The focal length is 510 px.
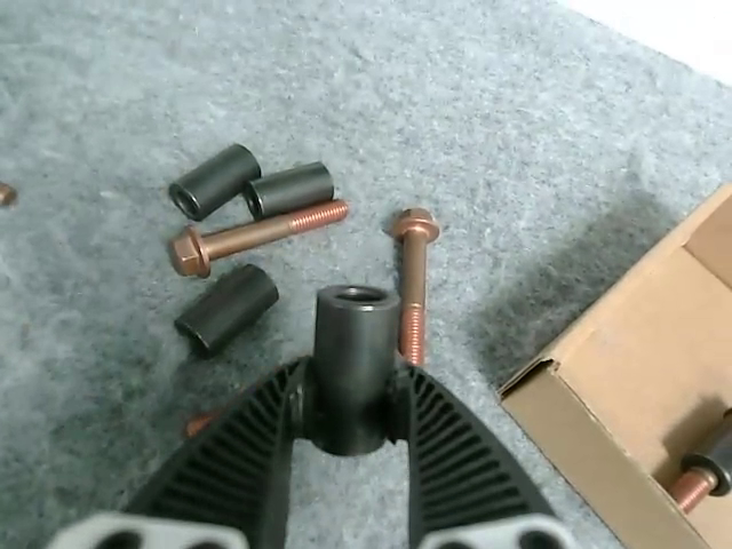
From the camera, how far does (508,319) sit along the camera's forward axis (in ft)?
0.707

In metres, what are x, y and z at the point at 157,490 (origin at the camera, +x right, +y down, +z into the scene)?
(-0.034, 0.033, 0.079)

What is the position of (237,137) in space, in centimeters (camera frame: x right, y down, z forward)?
(-6.4, -6.1, 23.2)

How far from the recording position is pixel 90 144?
8.25 inches

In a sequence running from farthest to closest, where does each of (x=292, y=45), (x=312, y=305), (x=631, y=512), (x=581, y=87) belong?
(x=581, y=87)
(x=292, y=45)
(x=312, y=305)
(x=631, y=512)

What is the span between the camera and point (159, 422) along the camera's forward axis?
0.530 ft

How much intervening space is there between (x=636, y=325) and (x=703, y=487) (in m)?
0.088

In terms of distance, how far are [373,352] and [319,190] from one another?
4.53 inches

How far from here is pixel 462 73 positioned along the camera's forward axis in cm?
30.1

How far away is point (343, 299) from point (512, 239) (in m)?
0.142

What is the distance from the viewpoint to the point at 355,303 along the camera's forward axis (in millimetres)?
112

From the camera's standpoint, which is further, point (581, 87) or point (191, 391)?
point (581, 87)

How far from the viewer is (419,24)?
0.317 meters

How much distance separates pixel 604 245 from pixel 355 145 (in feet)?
0.430

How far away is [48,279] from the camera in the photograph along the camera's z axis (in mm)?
176

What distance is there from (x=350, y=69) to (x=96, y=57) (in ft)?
0.399

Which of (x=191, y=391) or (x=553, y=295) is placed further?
(x=553, y=295)

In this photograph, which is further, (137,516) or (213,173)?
(213,173)

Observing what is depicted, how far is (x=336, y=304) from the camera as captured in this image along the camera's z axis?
111mm

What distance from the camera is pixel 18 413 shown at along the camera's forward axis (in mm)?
153

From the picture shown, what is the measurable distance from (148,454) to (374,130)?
17.4cm

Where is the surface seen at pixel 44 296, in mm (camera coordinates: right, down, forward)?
(-112, 7, 173)

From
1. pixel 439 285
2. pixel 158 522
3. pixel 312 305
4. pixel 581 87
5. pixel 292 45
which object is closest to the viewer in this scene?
pixel 158 522
